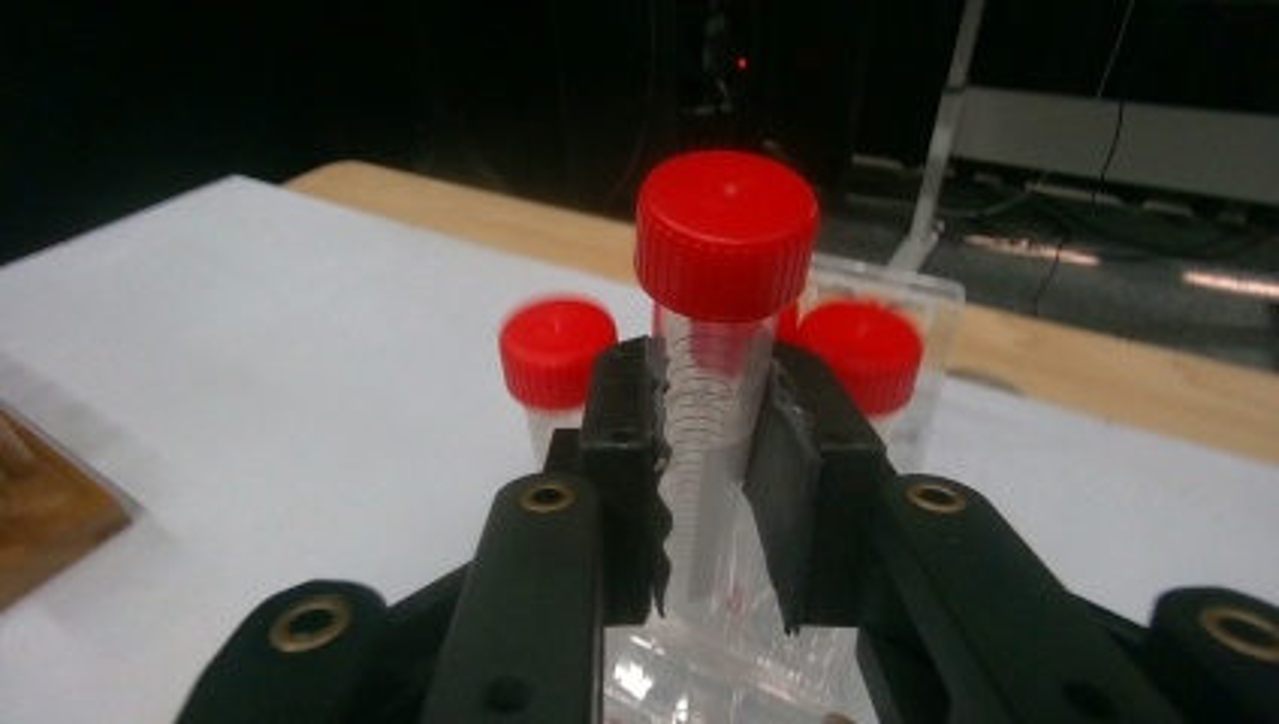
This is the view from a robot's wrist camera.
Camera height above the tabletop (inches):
7.6
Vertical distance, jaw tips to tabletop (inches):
4.6
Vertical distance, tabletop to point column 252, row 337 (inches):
0.0
